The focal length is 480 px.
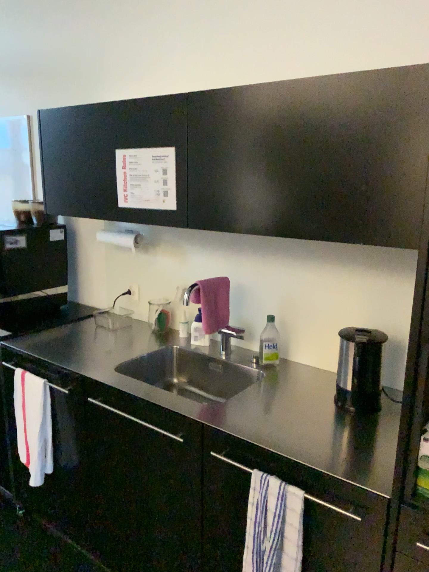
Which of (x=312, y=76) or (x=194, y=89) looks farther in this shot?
(x=194, y=89)

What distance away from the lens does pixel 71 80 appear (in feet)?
7.91

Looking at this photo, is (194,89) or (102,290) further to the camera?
(102,290)

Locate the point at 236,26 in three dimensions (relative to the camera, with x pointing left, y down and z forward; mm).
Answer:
(-88, -955, 1796)

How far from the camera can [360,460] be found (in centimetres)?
125

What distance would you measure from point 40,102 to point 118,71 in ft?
2.11

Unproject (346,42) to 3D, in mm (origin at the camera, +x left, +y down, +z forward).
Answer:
(-437, -781, 1566)

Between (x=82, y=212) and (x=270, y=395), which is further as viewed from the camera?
(x=82, y=212)

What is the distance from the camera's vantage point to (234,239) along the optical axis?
77.6 inches

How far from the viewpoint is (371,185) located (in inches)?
49.4

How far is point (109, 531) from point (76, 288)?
1.29 metres

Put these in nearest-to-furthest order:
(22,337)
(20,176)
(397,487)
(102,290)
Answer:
(397,487) → (22,337) → (102,290) → (20,176)

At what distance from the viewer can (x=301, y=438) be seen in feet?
4.35

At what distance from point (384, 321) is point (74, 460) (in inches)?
50.5

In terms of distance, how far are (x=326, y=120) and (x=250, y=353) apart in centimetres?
102

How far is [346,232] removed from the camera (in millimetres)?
1318

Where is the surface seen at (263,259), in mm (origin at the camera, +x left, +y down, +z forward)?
(-201, -82, 1912)

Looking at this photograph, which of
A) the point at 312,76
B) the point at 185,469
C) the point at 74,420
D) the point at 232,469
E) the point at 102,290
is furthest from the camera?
the point at 102,290

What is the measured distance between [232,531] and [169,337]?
37.2 inches

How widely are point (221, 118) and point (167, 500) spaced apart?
1254 mm

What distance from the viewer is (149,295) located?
7.64ft

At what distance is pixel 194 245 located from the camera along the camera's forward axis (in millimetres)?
2113

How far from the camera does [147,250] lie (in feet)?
7.53
